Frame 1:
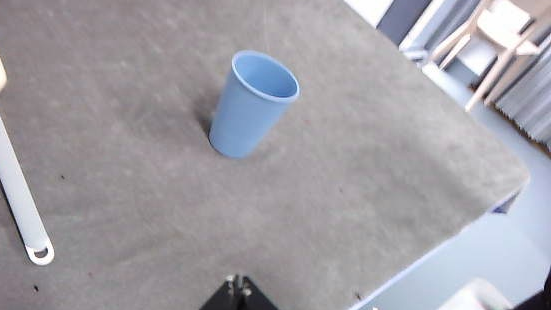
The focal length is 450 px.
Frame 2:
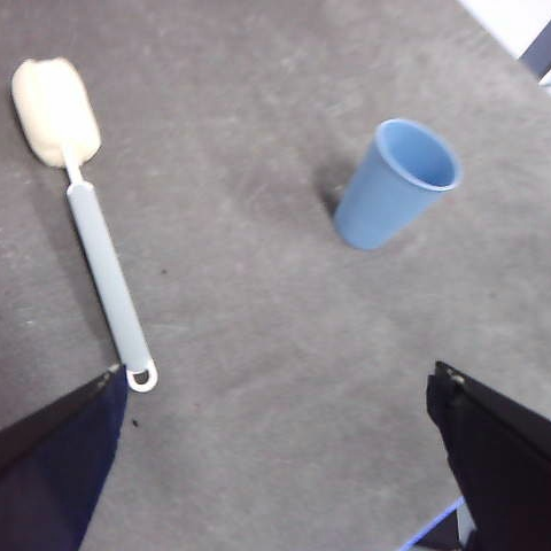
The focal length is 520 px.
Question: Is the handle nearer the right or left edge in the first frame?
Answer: left

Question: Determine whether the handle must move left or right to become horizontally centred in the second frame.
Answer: right

